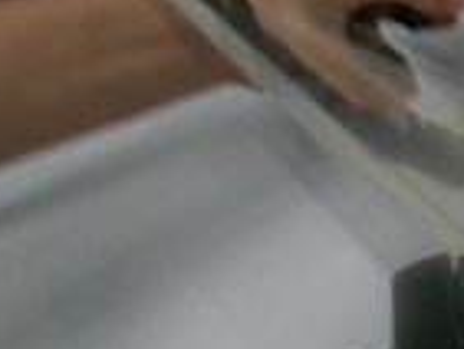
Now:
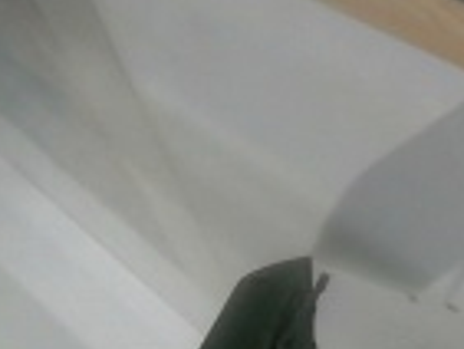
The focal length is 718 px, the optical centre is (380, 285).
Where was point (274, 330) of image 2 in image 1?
on the gripper
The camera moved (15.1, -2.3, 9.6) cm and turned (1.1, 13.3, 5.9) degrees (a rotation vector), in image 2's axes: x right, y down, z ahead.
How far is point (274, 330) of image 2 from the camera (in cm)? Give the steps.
Match in image 1: it moves with the camera, so can't triangulate
Depth by eye ≈ 8.3 cm
